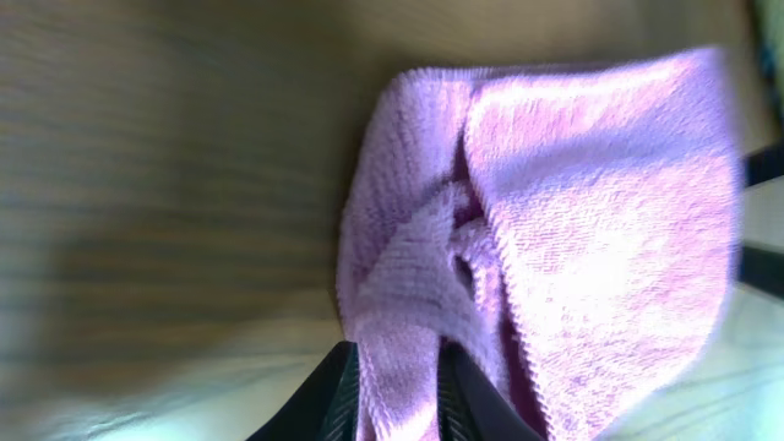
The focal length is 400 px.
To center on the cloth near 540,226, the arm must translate right.
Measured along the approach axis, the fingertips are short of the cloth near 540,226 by 5 cm.
